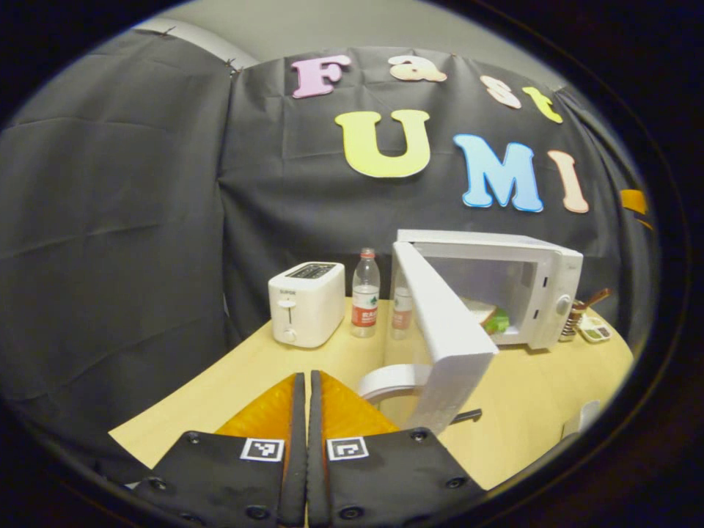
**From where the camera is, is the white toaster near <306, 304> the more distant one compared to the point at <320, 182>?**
No.

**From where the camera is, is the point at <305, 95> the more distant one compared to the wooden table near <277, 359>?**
Yes.

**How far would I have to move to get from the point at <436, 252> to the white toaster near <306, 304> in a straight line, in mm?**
~288 millimeters.

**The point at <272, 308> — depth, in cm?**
~50 centimeters.

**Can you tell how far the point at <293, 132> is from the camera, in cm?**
~76 centimeters.

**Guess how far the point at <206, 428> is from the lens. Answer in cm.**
~22 centimeters.

